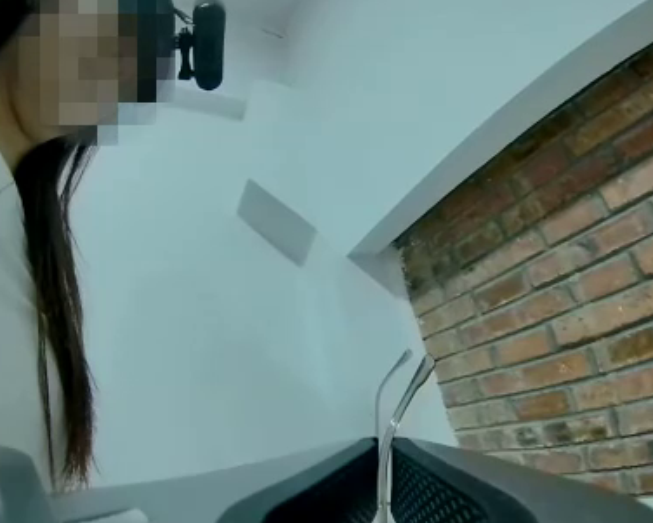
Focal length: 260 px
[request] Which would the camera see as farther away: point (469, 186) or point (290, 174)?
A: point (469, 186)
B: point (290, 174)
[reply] B
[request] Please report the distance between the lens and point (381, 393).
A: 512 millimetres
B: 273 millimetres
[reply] A
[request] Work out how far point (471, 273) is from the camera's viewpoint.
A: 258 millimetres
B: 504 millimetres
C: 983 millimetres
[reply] B
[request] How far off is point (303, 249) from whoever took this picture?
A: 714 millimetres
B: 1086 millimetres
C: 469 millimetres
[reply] A
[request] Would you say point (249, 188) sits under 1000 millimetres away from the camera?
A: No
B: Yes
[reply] B
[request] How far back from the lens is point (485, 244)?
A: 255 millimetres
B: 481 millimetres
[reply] B
